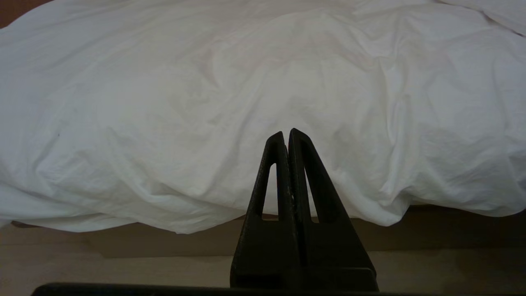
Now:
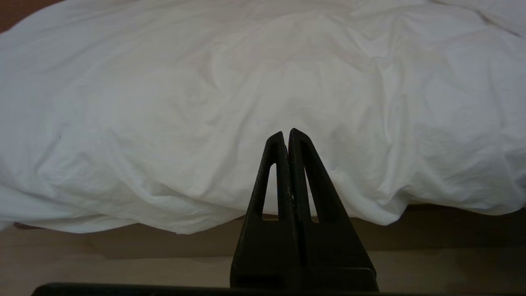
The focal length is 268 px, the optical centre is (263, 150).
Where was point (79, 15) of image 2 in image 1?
[79, 11]
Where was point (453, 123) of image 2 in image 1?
[456, 123]
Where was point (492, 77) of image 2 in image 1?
[496, 78]
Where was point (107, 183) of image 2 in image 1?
[106, 182]
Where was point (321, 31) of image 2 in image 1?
[324, 30]
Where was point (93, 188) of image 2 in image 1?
[92, 186]
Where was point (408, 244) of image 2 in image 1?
[408, 245]
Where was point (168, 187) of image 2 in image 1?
[168, 186]
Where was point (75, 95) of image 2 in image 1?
[74, 92]
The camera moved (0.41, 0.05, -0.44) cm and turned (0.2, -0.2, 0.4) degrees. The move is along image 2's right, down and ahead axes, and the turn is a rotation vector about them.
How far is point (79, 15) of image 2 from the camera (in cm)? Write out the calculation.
Same point in image 1: (79, 11)
Lens distortion: small
Corrected for the turn = (79, 11) rotated by (-0.2, 0.2, -0.4) degrees = (80, 14)
Shift in x = 80 - 79 = 1 px, too small to triangulate
Estimated depth: about 90.1 cm
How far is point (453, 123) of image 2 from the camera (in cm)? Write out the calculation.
Same point in image 1: (456, 123)
Lens distortion: small
Corrected for the turn = (456, 123) rotated by (-0.2, 0.2, -0.4) degrees = (457, 123)
Shift in x = 457 - 453 = 4 px, too small to triangulate
Estimated depth: about 38.8 cm
